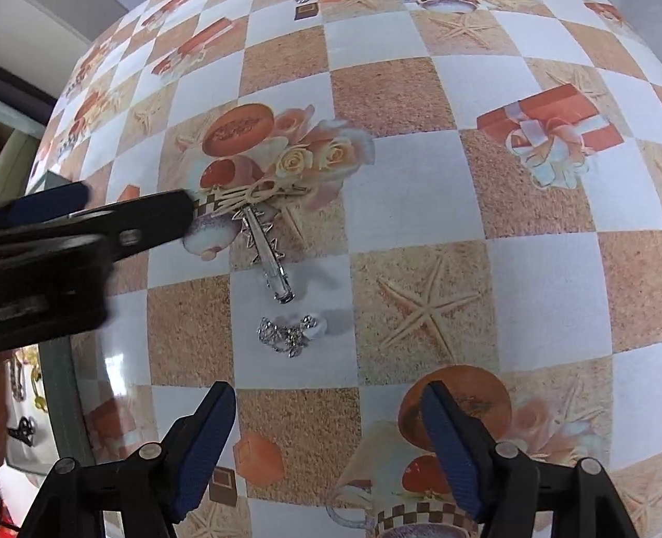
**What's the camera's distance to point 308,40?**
The estimated depth of point 308,40 from the camera is 19.5 cm.

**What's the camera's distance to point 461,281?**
The estimated depth of point 461,281 from the camera is 13.8 cm.

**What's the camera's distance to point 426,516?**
The estimated depth of point 426,516 from the camera is 11.4 cm.

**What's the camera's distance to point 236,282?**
The estimated depth of point 236,282 from the camera is 16.7 cm.

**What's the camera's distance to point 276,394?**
The estimated depth of point 276,394 from the camera is 14.9 cm.

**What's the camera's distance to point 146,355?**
The estimated depth of point 146,355 from the camera is 17.5 cm.

